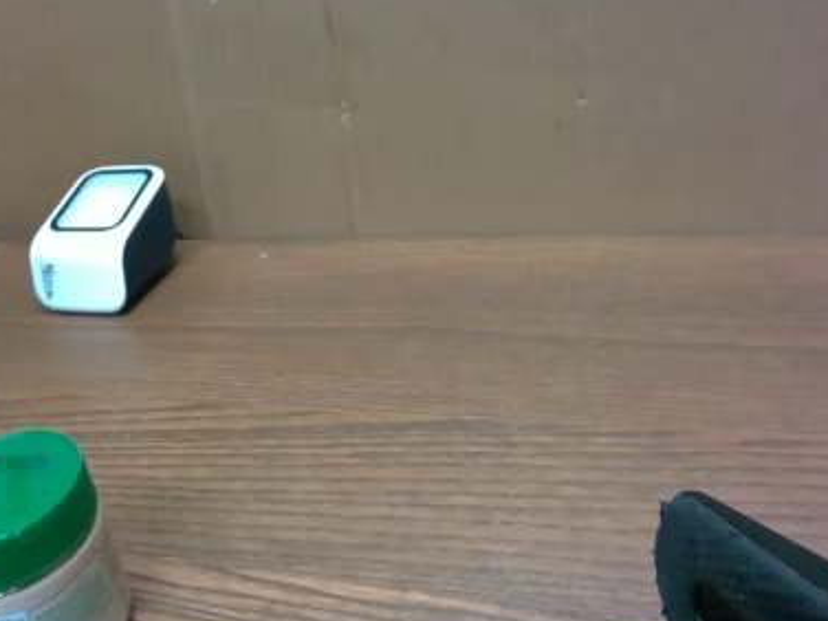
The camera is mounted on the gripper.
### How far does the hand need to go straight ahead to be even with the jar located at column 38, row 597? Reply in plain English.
113 mm.

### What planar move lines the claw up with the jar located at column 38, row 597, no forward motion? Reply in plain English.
Move the gripper 103 mm to the left and 148 mm down.

